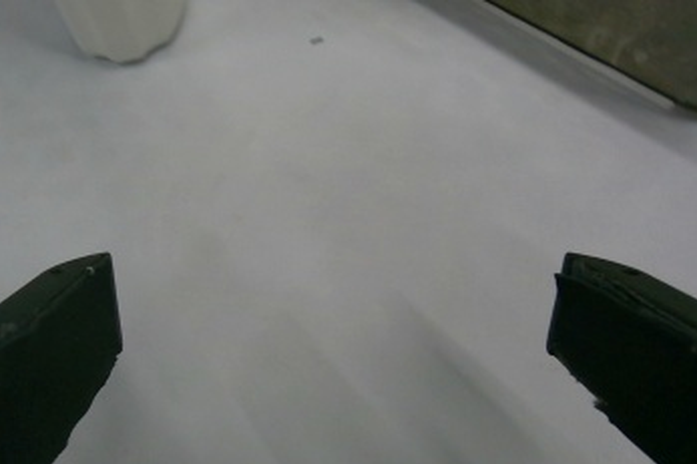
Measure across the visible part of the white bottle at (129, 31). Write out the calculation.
Actual span ≈ 4.3 cm
Edges: (71, 31), (175, 31)
Apparent span = 175 - 71 = 104 px
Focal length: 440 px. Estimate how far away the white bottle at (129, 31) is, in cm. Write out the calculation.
Depth = focal length × actual span / apparent span = 440 × 4.3 / 104 = 18.2 cm
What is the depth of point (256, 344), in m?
0.129
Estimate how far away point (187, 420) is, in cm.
11.9
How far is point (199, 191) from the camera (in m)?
0.157
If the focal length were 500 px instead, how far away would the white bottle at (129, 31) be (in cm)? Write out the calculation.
Depth = focal length × actual span / apparent span = 500 × 4.3 / 104 = 20.7 cm
